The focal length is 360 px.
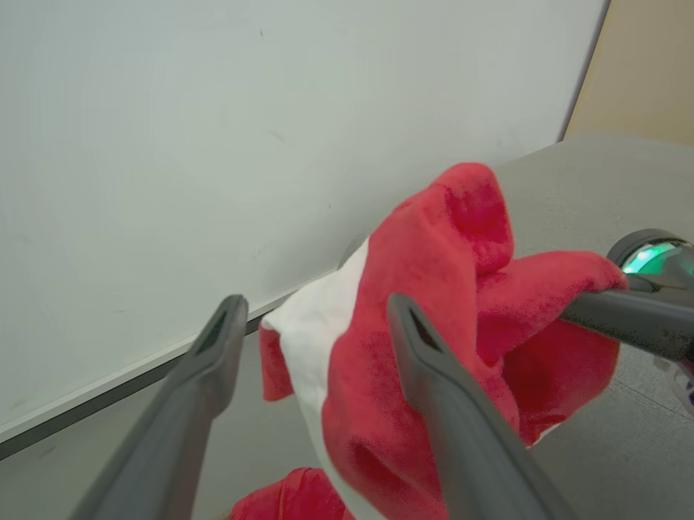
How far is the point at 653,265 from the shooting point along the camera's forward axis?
0.176 meters

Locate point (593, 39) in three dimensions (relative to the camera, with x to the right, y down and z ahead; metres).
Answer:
(0.874, -0.787, 1.357)

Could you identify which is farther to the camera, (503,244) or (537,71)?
(537,71)

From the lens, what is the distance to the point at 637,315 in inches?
5.32

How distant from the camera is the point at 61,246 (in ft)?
1.625

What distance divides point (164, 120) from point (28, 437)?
612mm

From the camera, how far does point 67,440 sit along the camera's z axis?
22.81 inches

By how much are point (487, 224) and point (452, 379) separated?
0.256ft

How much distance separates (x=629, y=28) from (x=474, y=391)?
167.7cm

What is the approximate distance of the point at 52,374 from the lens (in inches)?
21.92

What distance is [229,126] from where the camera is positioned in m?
0.601

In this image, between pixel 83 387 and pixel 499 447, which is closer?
pixel 499 447

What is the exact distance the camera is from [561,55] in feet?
4.121

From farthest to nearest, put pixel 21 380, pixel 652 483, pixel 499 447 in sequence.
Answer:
1. pixel 21 380
2. pixel 652 483
3. pixel 499 447

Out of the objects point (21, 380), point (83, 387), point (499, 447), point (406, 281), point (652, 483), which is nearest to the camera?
point (499, 447)

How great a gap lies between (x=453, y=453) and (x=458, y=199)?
9.1 cm

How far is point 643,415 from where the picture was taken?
1.205 ft

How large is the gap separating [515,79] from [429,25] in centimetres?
45.1

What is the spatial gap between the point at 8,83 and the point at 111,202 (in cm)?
18.9

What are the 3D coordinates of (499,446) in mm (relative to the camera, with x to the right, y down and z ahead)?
(26, 32, 62)

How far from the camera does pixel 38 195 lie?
0.452 metres

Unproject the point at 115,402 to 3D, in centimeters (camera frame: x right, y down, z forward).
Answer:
(-46.0, 28.5, 65.3)
